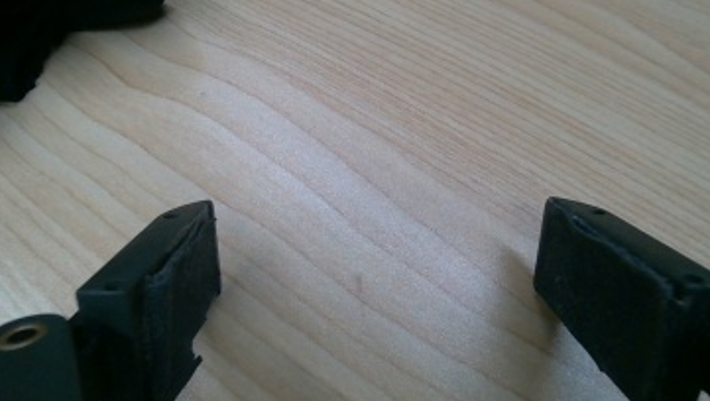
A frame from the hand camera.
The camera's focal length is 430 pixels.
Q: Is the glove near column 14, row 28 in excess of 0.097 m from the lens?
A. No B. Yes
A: B. Yes
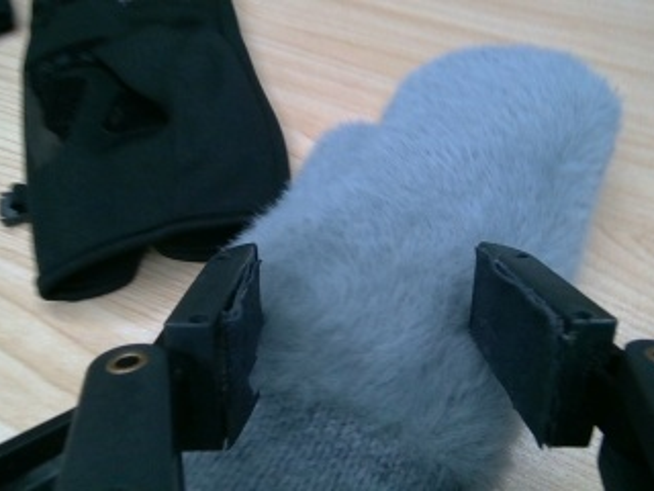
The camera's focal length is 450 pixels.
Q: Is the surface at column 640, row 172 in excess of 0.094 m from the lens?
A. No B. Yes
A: B. Yes
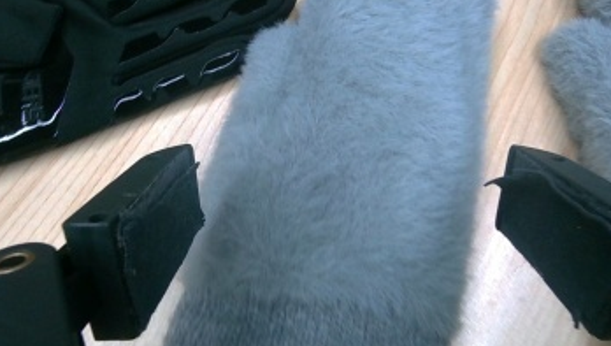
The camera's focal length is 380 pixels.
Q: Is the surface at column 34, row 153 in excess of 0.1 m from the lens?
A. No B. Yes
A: B. Yes
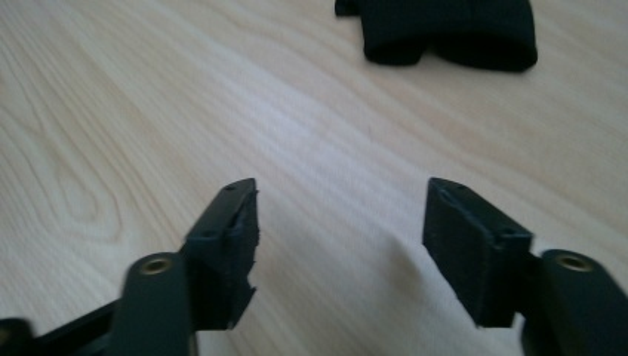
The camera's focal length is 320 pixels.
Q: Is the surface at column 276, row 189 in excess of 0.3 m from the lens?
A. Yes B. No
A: B. No
